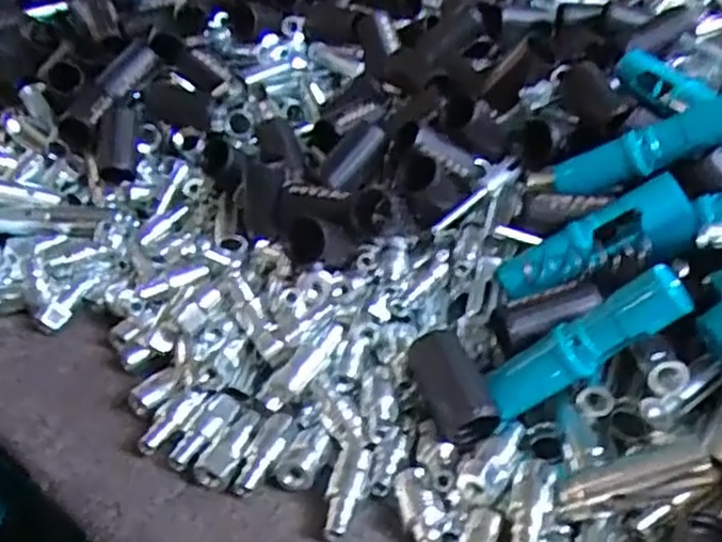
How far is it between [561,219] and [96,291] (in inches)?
13.92

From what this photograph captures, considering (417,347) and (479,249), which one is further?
(479,249)

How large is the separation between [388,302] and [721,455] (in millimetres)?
210

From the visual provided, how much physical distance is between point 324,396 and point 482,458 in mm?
107

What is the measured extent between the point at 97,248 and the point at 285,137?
0.18 metres

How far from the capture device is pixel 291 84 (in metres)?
0.71

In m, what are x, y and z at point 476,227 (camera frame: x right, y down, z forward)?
(0.085, -0.032, 0.537)

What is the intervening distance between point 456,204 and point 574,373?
18.1 centimetres

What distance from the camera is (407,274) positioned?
0.49 meters

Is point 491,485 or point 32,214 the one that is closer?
point 491,485

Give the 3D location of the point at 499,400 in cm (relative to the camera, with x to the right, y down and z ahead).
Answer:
(8.0, 7.5, 42.1)

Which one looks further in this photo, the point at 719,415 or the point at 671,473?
the point at 719,415

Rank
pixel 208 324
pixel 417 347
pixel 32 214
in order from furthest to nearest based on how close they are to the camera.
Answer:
1. pixel 32 214
2. pixel 208 324
3. pixel 417 347

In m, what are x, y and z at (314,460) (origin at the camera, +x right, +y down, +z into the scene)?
(-0.027, 0.108, 0.413)

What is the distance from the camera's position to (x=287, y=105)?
0.70m

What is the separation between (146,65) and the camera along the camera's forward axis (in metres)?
0.68

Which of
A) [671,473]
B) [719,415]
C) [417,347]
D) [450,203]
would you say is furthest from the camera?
[450,203]

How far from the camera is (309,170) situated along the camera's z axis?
0.61 meters

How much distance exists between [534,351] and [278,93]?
0.40m

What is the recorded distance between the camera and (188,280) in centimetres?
53.6

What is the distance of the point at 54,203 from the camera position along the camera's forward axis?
637 mm

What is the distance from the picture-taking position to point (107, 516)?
1.353 ft

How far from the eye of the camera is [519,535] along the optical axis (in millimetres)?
345
